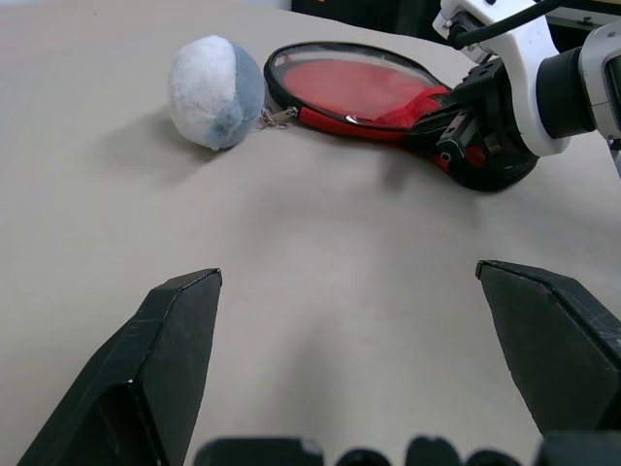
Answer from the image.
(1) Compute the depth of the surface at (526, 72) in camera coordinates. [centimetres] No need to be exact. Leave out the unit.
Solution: 21
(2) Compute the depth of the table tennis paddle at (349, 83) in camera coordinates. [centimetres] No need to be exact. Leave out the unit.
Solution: 37
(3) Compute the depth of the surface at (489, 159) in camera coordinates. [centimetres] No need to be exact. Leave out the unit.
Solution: 25
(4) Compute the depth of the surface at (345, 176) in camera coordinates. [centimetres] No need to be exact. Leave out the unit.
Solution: 27
